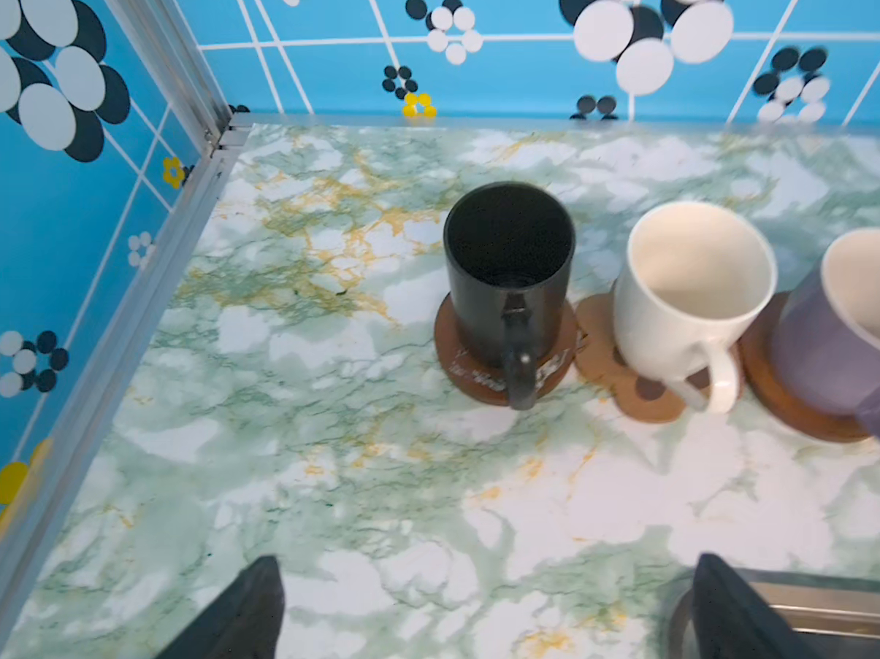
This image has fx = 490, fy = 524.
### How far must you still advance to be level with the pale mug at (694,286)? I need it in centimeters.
24.9

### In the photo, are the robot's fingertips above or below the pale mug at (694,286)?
below

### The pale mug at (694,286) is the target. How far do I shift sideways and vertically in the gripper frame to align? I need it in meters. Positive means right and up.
(0.152, -0.057)

